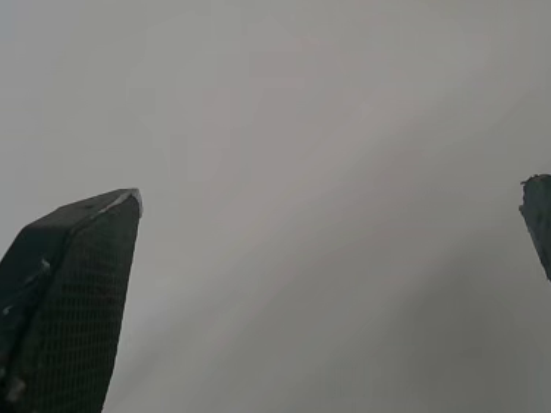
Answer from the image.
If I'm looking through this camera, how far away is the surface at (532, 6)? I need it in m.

0.182 m

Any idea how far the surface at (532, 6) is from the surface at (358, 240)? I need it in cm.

10.0 cm

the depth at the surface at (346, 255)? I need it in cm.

16.2 cm

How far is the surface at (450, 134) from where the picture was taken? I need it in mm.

170 mm

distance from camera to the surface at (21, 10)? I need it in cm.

26.4 cm

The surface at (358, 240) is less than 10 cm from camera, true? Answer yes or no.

no

